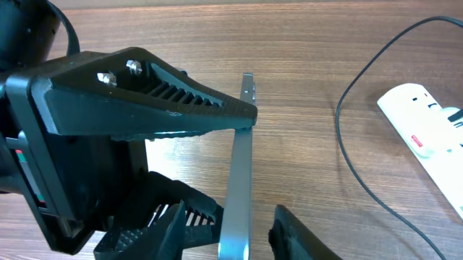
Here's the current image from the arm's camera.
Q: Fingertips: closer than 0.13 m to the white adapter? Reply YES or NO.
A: NO
